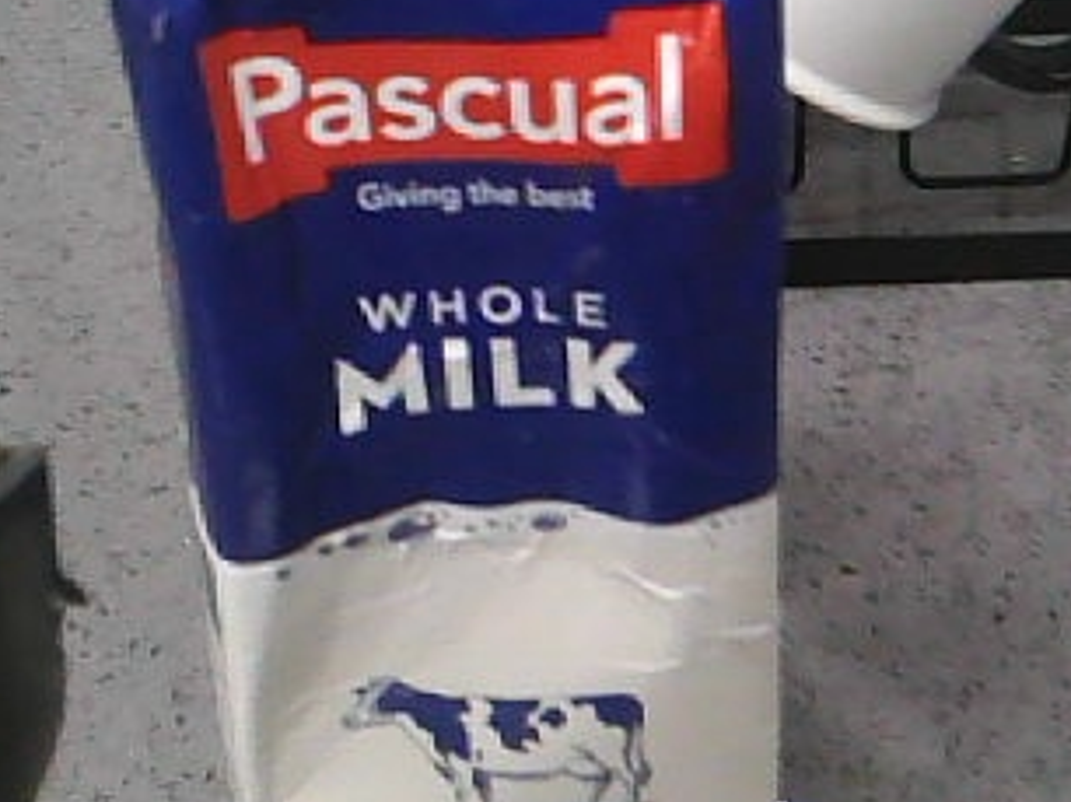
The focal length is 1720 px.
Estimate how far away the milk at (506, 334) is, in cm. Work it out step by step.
Actual size ≈ 6.7 cm
Edge pixels: (181, 347), (776, 325)
Size in the image = √((776 - 181)² + (347 - 325)²) = 595 px
Depth = focal length × actual size / size in the image = 1720 × 6.7 / 595 = 19.4 cm
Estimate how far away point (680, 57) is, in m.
0.18
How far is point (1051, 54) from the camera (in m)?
0.42
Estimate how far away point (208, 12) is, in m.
0.17
